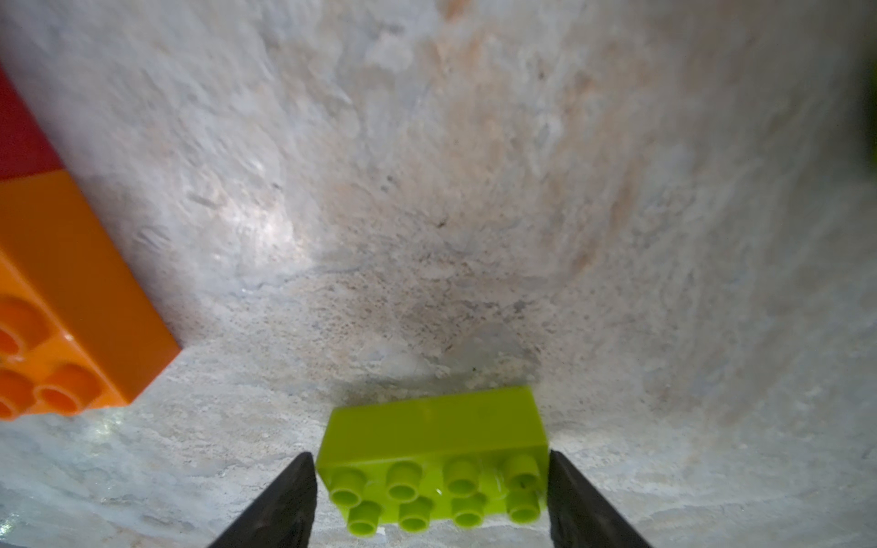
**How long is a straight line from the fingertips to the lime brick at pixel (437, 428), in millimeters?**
Approximately 16 mm

